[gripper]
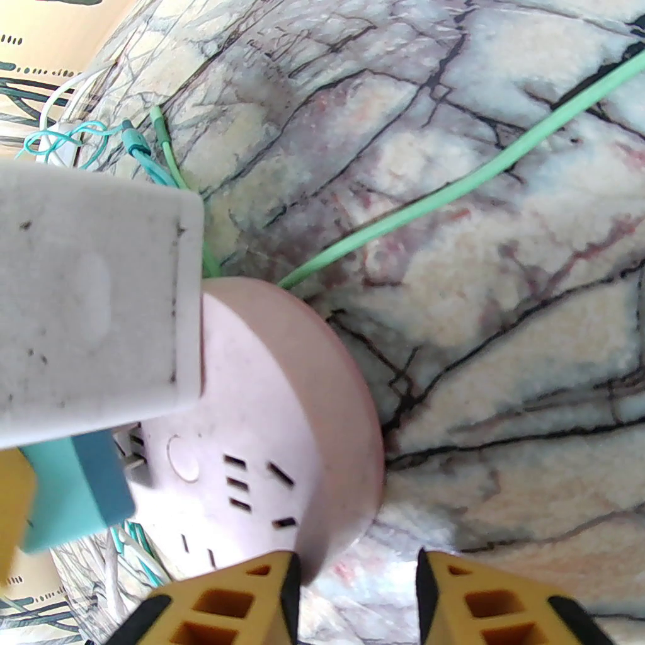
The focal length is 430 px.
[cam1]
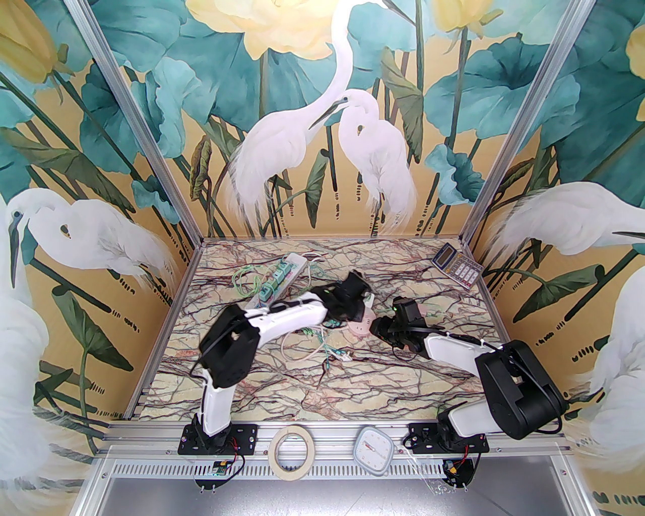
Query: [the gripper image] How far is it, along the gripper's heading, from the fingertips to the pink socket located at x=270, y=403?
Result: The pink socket located at x=270, y=403 lies ahead of the gripper tips, along the gripper axis, by 0.5 inches.
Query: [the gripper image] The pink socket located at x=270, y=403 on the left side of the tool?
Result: yes
